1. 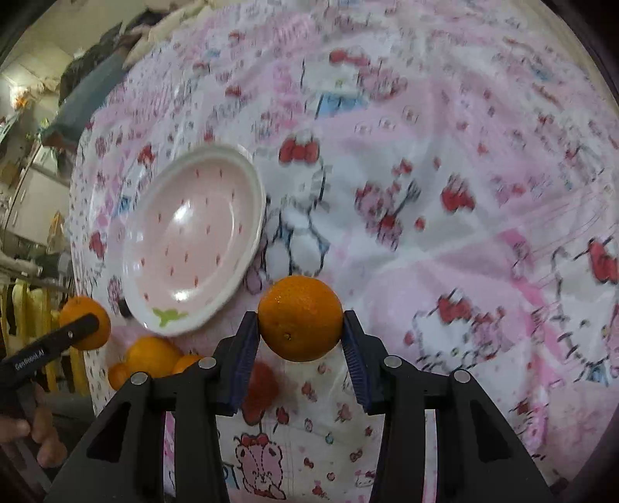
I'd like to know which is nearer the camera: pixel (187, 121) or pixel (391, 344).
Pixel (391, 344) is closer to the camera.

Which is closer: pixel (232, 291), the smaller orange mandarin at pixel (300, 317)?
Going with the smaller orange mandarin at pixel (300, 317).

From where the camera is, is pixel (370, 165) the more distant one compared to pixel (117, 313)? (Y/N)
N

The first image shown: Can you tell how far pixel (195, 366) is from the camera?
Depth: 7.5 cm.

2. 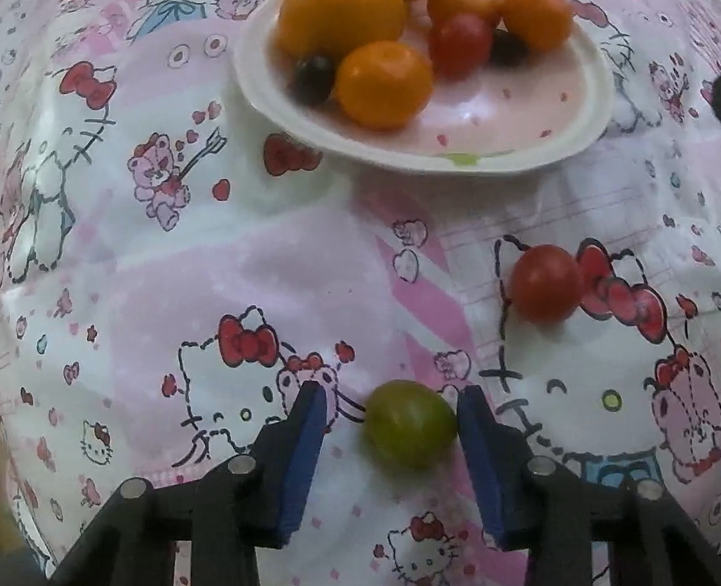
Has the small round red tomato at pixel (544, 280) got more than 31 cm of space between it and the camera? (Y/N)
N

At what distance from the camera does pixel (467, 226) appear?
Close to 15.2 cm.

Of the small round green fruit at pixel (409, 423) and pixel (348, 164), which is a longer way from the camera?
Pixel (348, 164) is the farther one.

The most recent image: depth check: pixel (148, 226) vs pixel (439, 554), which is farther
Pixel (148, 226) sits farther back.

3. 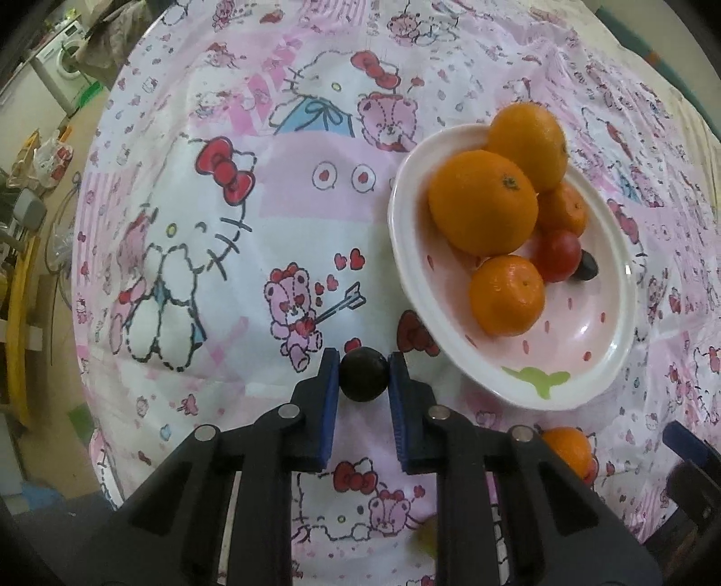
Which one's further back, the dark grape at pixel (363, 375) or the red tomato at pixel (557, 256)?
The red tomato, I'd say.

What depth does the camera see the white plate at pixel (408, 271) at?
Approximately 12.8 cm.

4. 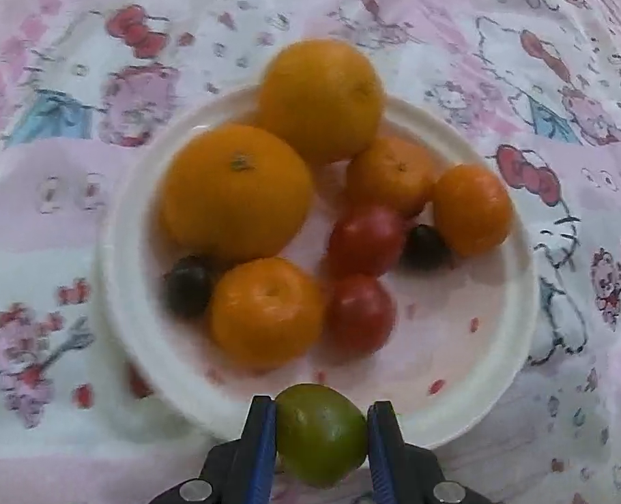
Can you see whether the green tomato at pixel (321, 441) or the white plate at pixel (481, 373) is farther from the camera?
The white plate lies farther out.

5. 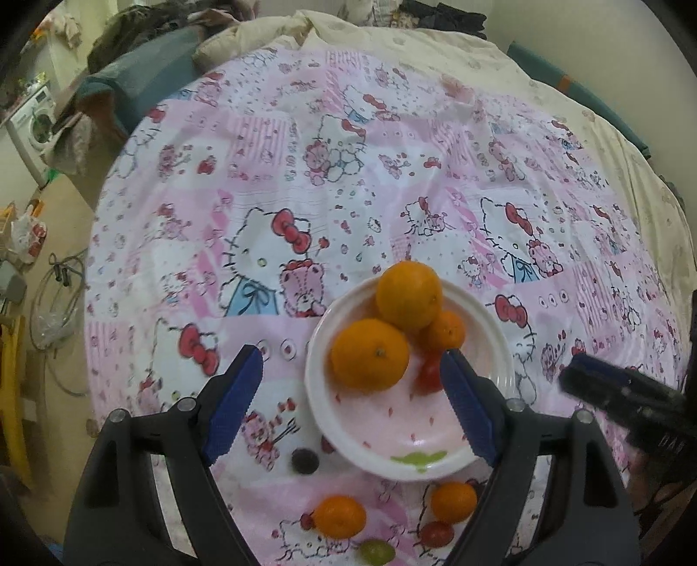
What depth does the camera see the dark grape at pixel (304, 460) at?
Close to 18.6 cm.

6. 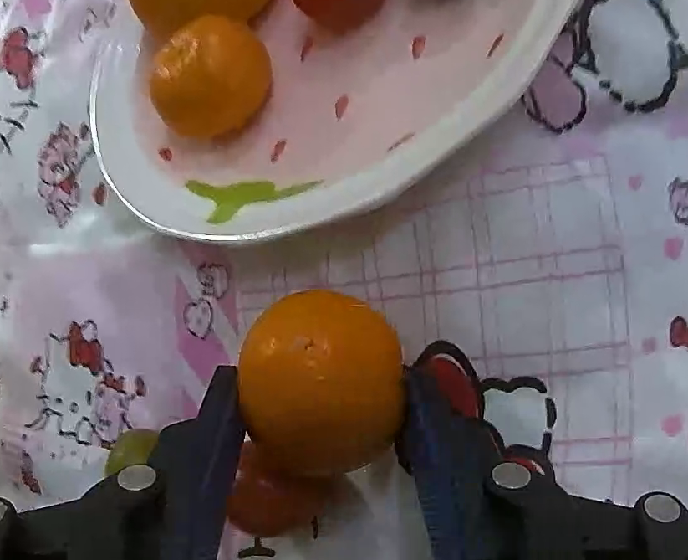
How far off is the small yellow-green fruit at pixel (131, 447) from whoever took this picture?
It's 16.0 cm away.

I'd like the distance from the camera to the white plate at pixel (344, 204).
Approximately 11.8 cm.

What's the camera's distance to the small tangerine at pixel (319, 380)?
Its depth is about 10.4 cm.

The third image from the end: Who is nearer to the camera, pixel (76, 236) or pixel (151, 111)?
Pixel (76, 236) sits closer.

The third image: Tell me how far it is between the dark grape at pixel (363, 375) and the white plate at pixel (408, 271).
About 5.2 cm apart.

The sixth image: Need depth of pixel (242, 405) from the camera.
Roughly 11.2 cm from the viewpoint.

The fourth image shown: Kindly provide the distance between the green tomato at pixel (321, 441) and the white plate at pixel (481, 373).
It's about 8.8 cm.

